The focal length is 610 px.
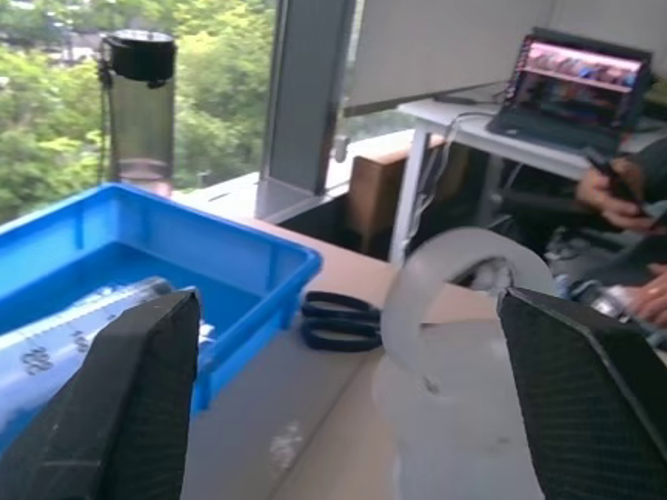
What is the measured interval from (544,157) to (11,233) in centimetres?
101.2

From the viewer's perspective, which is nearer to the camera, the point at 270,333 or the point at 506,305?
the point at 506,305

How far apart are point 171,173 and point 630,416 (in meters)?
0.616

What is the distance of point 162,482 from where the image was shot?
0.073m

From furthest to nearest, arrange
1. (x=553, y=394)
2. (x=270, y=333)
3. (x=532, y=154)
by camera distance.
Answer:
(x=532, y=154)
(x=270, y=333)
(x=553, y=394)

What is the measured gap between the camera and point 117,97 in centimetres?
60.4

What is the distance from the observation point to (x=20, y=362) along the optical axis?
361mm

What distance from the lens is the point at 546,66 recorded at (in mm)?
1418

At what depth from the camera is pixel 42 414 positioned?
2.60 inches

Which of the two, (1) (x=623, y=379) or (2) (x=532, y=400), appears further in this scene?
(2) (x=532, y=400)

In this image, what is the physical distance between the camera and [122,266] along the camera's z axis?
56.0 centimetres

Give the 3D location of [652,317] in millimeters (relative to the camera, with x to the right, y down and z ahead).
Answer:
(451, 98, 884)

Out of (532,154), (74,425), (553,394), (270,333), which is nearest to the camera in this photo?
(74,425)

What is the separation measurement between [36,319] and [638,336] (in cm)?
47.9

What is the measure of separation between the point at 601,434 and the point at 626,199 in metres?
1.029

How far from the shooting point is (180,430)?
0.276 ft

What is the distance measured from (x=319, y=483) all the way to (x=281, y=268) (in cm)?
21.9

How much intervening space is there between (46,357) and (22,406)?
33 mm

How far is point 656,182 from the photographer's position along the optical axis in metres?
1.040

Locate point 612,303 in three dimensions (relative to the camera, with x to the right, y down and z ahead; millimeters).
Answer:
(395, 79, 886)

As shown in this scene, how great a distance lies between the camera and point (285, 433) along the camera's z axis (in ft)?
1.300

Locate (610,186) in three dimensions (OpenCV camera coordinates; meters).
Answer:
(0.444, -0.099, 1.010)
